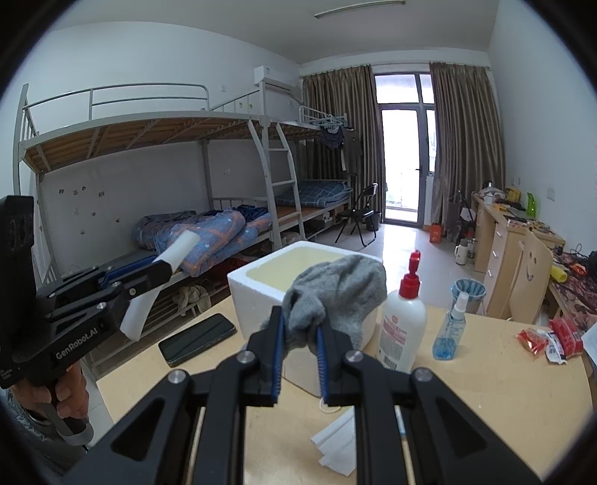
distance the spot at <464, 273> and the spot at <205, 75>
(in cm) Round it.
375cm
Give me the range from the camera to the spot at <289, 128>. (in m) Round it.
2.29m
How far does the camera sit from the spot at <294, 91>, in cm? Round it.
328cm
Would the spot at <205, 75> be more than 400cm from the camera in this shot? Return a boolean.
False
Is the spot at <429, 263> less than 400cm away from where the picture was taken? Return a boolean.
True
